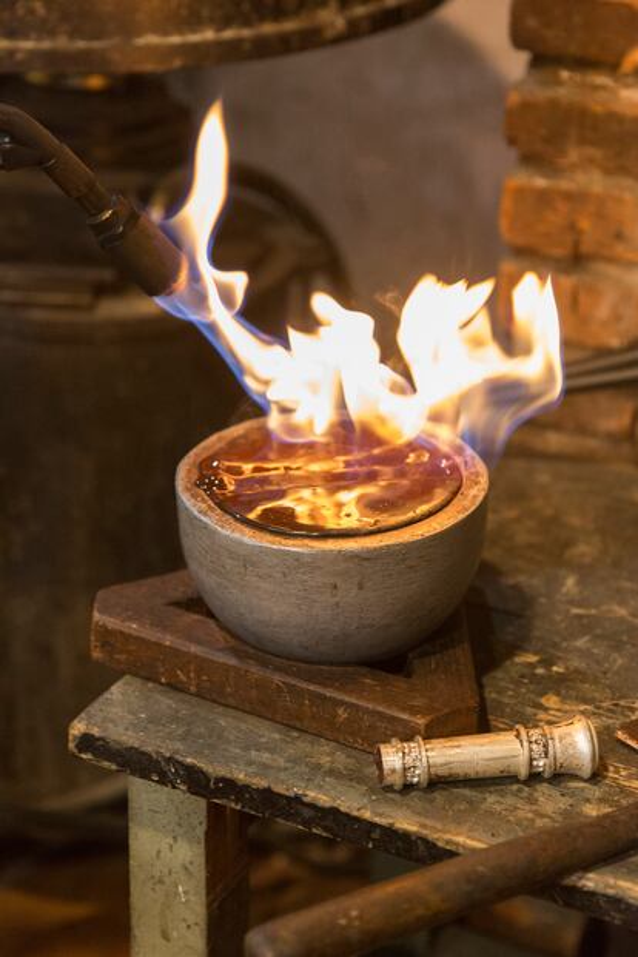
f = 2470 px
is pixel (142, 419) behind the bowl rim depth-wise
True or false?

true

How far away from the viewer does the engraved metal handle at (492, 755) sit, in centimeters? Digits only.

126

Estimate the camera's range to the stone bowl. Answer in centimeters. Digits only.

125

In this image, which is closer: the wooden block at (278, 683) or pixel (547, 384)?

wooden block at (278, 683)

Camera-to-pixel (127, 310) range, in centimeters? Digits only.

181

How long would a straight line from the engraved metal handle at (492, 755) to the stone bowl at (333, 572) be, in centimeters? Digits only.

12

